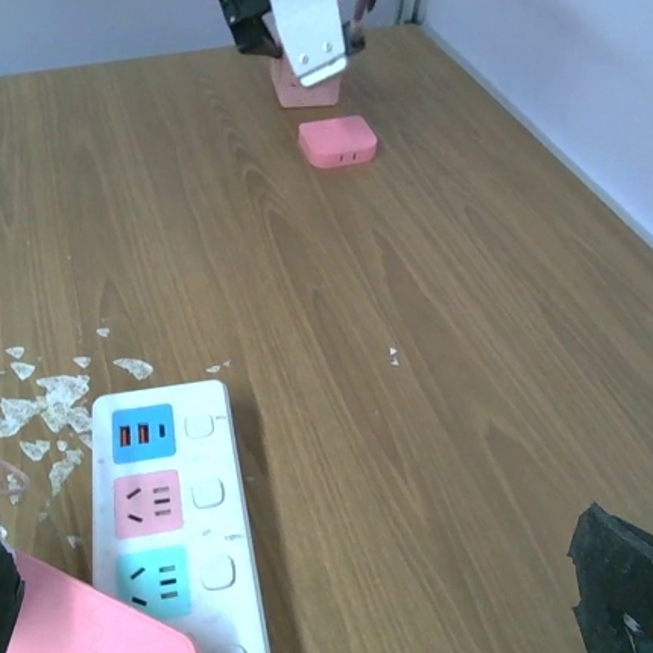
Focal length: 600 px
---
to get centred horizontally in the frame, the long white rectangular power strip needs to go right.
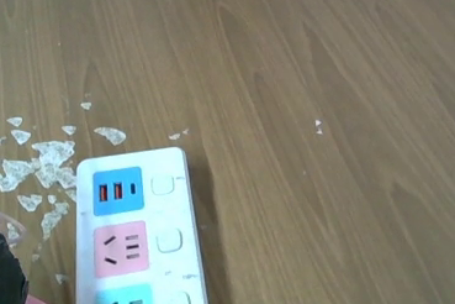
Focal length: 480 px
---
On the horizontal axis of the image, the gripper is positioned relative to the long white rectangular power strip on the right.
